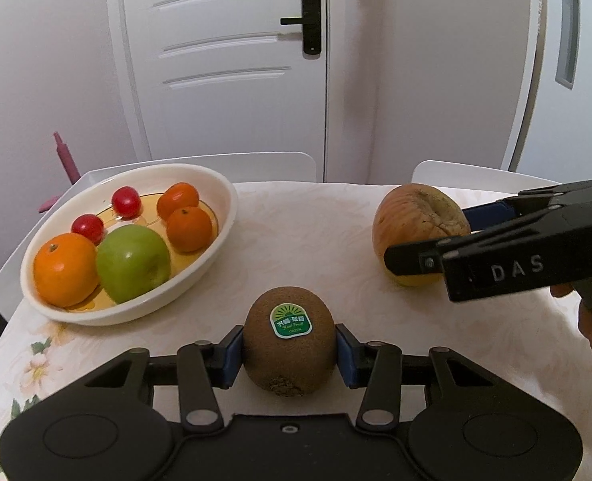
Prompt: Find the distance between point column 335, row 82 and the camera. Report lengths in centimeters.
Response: 99.2 cm.

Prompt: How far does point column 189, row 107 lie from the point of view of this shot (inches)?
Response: 41.2 in.

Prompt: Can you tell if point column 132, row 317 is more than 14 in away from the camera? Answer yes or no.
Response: No.

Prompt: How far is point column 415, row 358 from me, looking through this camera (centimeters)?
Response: 9.4 cm.

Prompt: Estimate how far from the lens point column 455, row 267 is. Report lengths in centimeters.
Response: 9.5 cm.

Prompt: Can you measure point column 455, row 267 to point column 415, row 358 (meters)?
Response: 0.035 m.

